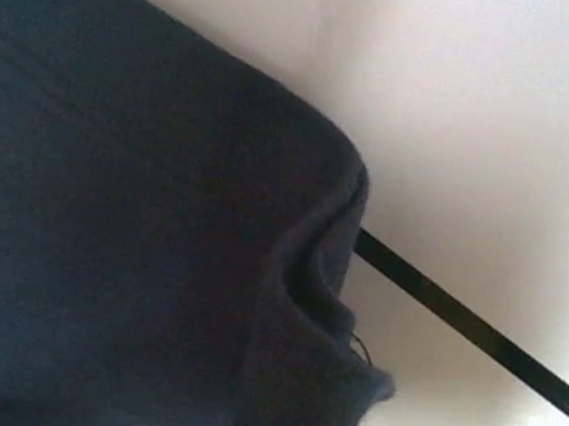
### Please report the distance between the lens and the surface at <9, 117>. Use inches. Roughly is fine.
4 inches

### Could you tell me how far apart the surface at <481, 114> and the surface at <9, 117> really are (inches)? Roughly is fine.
3 inches

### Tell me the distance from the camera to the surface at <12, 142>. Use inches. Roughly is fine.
4 inches

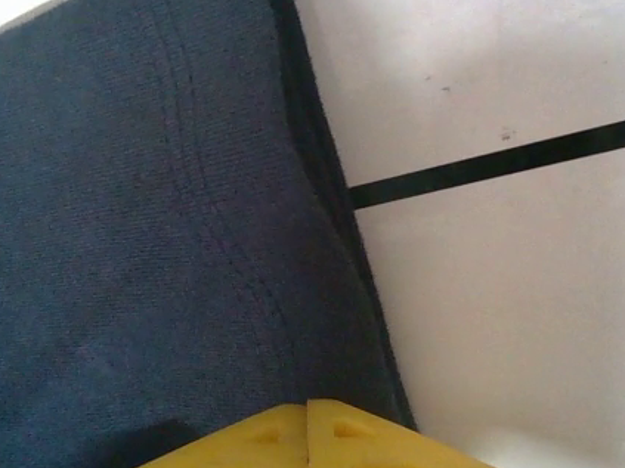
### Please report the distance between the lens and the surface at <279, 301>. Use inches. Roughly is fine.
4 inches

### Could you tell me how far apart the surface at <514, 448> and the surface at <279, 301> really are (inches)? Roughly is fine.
2 inches

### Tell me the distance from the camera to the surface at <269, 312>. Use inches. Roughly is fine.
4 inches

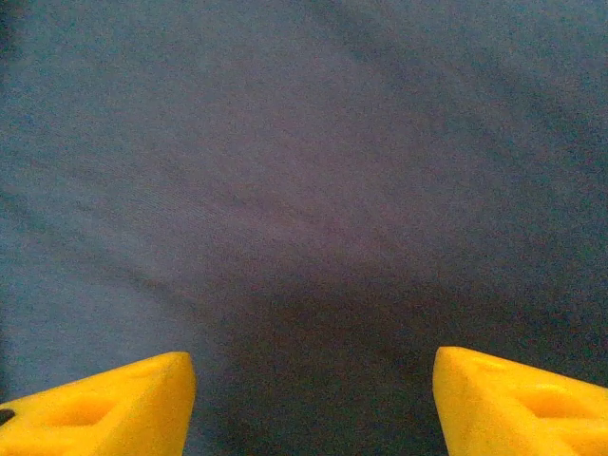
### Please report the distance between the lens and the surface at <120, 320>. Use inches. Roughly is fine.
5 inches

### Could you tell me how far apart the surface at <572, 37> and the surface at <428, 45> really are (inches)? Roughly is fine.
2 inches

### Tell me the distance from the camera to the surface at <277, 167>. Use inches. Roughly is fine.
5 inches

